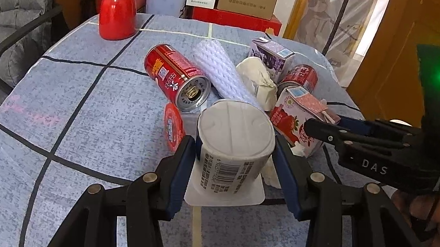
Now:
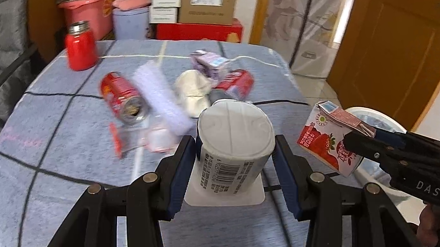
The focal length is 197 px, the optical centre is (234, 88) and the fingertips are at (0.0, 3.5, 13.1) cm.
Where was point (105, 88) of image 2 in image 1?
[156, 62]
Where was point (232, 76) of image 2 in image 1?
[302, 71]
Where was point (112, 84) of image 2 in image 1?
[167, 58]
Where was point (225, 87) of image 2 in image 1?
[300, 81]
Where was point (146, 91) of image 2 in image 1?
[215, 72]
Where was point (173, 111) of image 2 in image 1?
[248, 100]
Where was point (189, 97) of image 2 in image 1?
[261, 86]
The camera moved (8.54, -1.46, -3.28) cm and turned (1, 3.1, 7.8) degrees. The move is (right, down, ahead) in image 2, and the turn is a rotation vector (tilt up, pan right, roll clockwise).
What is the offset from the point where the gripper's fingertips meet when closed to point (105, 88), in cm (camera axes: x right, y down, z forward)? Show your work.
Match in image 1: (156, 62)
Lens distortion: too large to triangulate
Depth by eye ≈ 25.5 cm
Right of the camera ≈ -19.8 cm
Down from the camera ≈ 0.0 cm
Offset = (right, down, depth) - fingertips = (-19.8, 0.0, 25.5) - (0.0, 3.5, 13.1) = (-19.8, -3.5, 12.4) cm
Between the fingers? no
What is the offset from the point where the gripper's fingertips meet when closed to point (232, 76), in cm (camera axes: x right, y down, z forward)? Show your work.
Match in image 1: (302, 71)
Lens distortion: small
With the camera's turn undone = (302, 71) rotated by (-1, -3.1, -7.8) degrees = (288, 67)
Shift in x = 288 - 232 = 56 px
Pixels from centre = 288 - 234 = 54 px
Depth = (focal length × move right - pixels from centre × move ahead) / shift = (197 × 8.54 - 54 × (-3.28)) / 56 = (1682.38 - (-177.12)) / 56 = 1859.5 / 56 = 33.2 cm
Right of the camera = (x - centre x) × depth / focal length = (232 - 234) × 33.2 / 197 = -0.3 cm
Down from the camera = (y - centre y) × depth / focal length = (76 - 88) × 33.2 / 197 = -2.0 cm
Offset = (right, down, depth) - fingertips = (-0.3, -2.0, 33.2) - (0.0, 3.5, 13.1) = (-0.3, -5.5, 20.1) cm
Between the fingers? no
